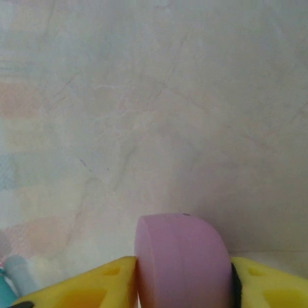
How far must the end effector travel sideways and vertically to aim directly at the pink pebble-shaped plastic case @ (183, 252)? Reply in plain English. -> The planar move that aligns the end effector with the pink pebble-shaped plastic case @ (183, 252) is 0.000m to the left and 0.015m up.
